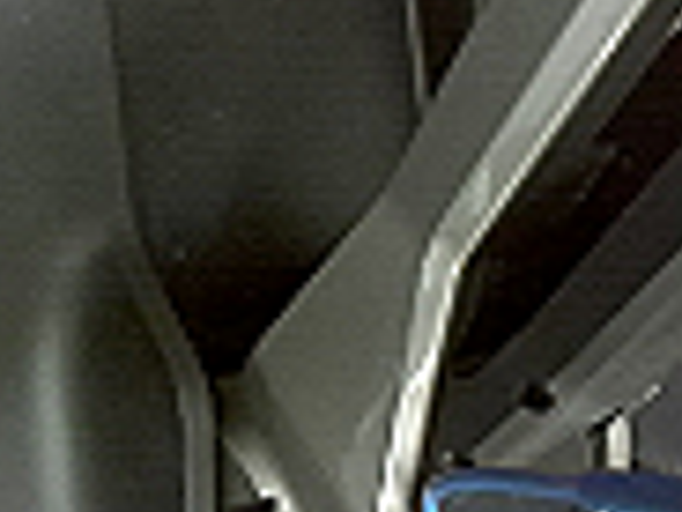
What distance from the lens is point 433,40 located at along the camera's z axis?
361mm

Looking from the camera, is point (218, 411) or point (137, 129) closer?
point (218, 411)

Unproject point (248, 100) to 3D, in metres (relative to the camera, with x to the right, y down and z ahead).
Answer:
(-0.042, -0.070, 0.302)

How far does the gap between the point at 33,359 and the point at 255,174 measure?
0.413ft

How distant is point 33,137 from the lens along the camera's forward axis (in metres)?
0.220

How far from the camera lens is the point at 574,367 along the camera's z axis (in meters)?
0.157

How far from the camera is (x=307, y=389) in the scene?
204 millimetres

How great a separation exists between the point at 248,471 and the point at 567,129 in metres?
0.144

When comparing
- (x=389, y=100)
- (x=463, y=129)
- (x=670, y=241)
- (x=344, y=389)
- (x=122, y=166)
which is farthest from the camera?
(x=389, y=100)

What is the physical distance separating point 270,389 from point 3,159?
0.113 meters

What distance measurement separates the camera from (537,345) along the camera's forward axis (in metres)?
0.162

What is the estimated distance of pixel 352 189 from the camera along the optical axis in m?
0.341

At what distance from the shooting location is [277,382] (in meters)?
0.211

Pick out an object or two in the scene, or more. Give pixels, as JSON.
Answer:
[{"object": "blue cable", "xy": [574, 486]}]

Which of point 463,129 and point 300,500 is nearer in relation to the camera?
point 463,129

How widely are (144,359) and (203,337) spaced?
0.068 meters

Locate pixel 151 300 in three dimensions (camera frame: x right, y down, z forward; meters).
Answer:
(-0.064, 0.015, 0.227)

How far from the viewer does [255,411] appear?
21.8 cm
